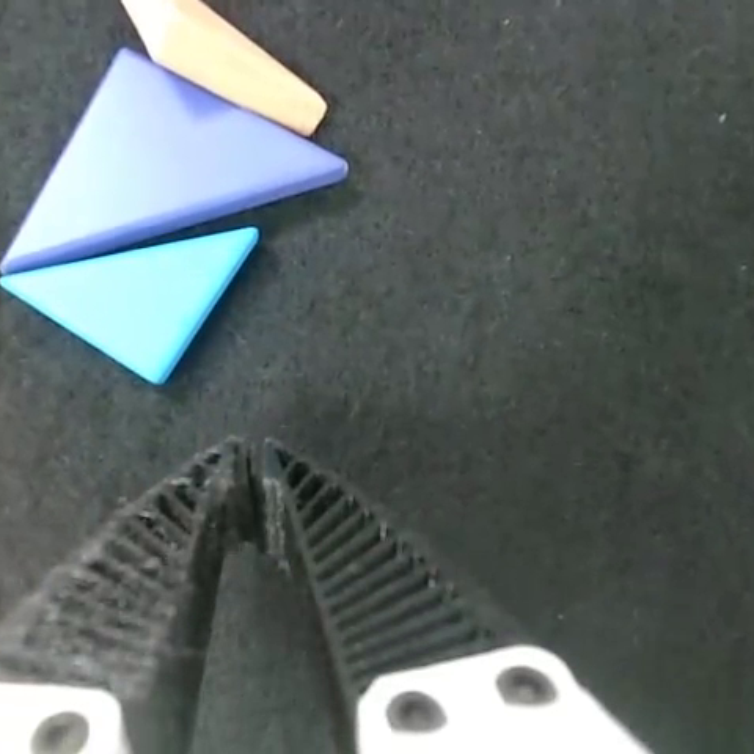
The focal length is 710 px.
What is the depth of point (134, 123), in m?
0.14
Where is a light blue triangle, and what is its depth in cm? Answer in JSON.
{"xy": [145, 297], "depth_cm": 13.5}
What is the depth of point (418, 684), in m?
0.08
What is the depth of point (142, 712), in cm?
7.7
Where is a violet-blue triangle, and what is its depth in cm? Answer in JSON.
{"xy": [167, 165], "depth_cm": 13.6}
